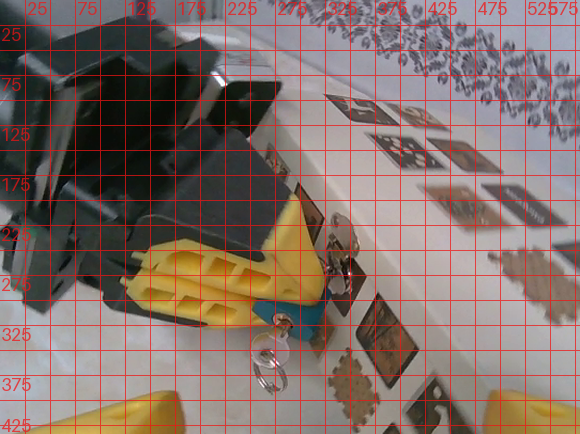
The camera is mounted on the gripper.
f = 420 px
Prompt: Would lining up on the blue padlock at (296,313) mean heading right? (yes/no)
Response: no

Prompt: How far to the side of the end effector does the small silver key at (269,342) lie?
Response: left: 0.022 m

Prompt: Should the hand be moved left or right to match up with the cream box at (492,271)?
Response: right

